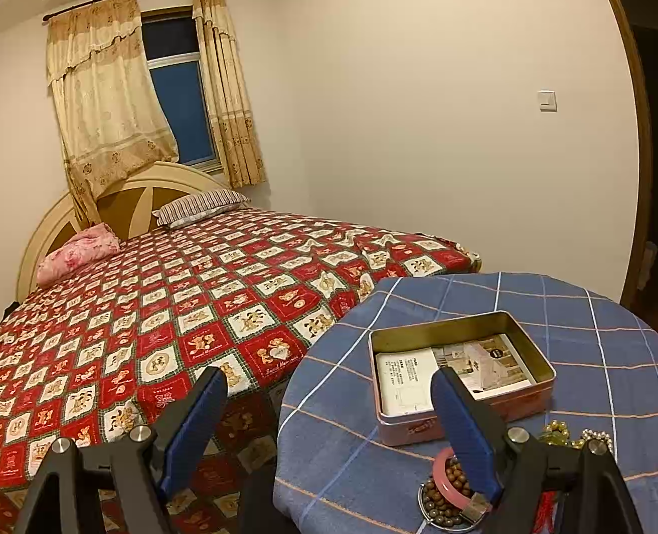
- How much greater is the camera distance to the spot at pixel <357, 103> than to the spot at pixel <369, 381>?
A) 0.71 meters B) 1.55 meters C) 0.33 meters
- B) 1.55 meters
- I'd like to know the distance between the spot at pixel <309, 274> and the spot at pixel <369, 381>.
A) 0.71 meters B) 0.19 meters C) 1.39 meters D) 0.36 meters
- D) 0.36 meters
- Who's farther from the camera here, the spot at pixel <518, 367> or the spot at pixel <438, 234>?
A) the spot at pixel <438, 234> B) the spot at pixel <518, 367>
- A) the spot at pixel <438, 234>
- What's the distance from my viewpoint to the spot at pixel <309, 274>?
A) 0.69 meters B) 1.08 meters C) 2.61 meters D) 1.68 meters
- A) 0.69 meters
